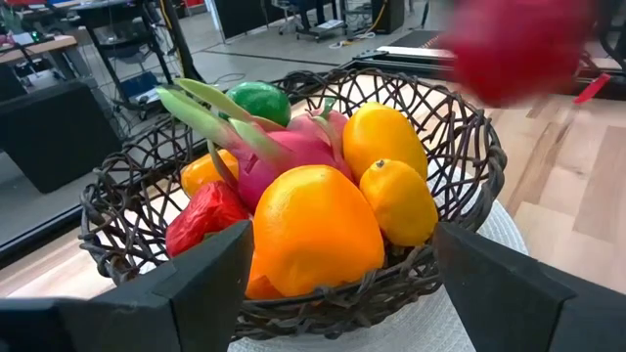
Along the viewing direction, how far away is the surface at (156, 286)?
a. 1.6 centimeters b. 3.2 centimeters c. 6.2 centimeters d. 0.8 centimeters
c

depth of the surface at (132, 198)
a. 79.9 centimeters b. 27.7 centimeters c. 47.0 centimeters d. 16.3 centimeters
b

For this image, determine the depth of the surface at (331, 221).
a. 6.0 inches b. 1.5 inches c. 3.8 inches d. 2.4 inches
a

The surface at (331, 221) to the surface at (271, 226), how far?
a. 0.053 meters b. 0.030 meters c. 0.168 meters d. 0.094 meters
b

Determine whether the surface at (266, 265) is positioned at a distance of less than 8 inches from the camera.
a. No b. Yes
b

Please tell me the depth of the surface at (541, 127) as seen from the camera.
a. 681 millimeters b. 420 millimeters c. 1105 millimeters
b

